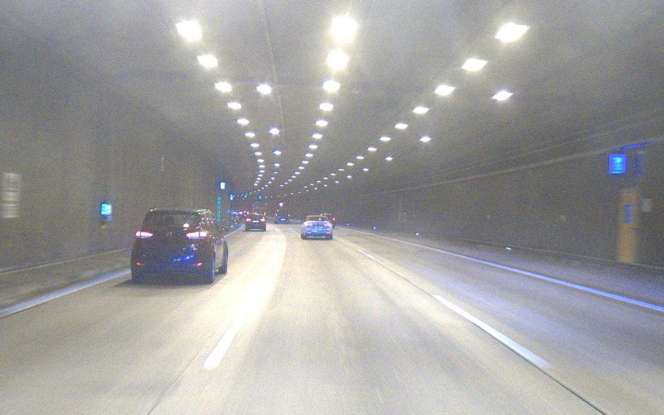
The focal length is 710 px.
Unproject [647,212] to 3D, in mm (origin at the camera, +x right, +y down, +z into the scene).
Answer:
(9198, 143, 20585)

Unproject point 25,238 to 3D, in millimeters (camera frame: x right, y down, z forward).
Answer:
(-6703, 646, 15413)

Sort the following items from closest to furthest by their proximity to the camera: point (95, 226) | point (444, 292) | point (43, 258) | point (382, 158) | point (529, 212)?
point (444, 292) → point (43, 258) → point (95, 226) → point (529, 212) → point (382, 158)

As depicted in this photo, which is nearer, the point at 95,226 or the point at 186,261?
the point at 186,261

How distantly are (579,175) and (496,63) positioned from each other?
34.1 ft

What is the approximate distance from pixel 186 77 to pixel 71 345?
43.0 feet

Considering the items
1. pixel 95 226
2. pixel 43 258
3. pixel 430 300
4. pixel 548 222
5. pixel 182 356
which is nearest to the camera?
pixel 182 356

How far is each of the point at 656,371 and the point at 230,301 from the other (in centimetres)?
743

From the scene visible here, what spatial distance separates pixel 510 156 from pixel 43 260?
23606 mm

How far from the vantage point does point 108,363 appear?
725 centimetres

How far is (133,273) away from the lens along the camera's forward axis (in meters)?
13.5

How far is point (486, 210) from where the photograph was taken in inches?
1485

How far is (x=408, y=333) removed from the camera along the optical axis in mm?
9121

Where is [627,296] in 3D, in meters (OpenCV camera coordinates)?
(5.71, 1.63, 13.60)

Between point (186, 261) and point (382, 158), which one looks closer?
point (186, 261)

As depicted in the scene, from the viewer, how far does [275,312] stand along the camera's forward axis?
1119 centimetres

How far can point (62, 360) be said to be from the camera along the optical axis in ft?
24.4

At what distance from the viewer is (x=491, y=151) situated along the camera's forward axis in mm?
36554

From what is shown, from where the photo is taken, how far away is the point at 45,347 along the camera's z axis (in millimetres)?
7942

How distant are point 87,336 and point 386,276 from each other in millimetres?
9609

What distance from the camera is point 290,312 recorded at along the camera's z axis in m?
11.0

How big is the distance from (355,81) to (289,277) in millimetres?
5805
